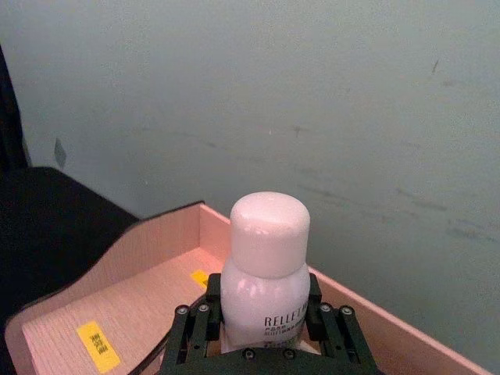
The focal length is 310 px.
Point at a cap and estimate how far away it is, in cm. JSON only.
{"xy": [270, 230], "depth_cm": 11.6}
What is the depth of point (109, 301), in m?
0.27
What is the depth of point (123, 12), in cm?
42.5
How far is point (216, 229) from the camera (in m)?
0.32
